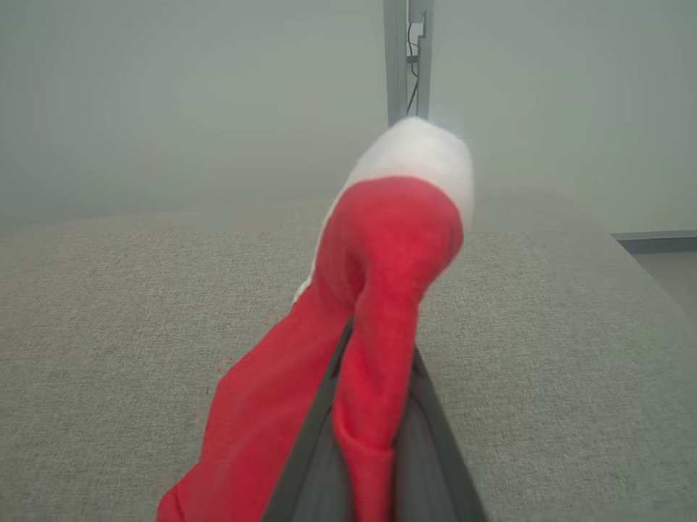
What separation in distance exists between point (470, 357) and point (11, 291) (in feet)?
1.25

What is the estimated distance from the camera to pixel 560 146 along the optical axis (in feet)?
2.14

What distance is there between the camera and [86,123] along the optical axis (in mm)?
642

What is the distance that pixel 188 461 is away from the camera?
18.1 centimetres

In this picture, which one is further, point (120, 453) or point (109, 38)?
point (109, 38)

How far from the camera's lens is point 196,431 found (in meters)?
0.19

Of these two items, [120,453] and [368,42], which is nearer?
[120,453]

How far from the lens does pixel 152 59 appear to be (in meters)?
0.58

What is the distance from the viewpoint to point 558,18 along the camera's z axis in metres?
0.53

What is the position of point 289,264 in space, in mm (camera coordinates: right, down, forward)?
(-49, 4, 307)

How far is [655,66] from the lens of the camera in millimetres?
557

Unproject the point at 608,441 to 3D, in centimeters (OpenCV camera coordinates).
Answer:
(13.6, 9.4, 17.0)

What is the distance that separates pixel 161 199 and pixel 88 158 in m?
0.13

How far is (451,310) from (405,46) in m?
0.49

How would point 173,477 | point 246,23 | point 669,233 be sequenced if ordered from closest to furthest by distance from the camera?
1. point 173,477
2. point 246,23
3. point 669,233

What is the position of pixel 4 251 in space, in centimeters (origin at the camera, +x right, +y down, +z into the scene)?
(-35.3, -0.9, 38.2)

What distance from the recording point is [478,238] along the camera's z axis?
1.046 feet

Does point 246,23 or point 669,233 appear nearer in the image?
point 246,23

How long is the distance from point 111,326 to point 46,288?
0.327ft

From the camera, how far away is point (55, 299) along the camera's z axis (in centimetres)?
29.9

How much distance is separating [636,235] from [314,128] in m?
0.73

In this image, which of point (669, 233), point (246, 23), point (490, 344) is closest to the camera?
point (490, 344)

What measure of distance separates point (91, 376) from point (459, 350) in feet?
0.77
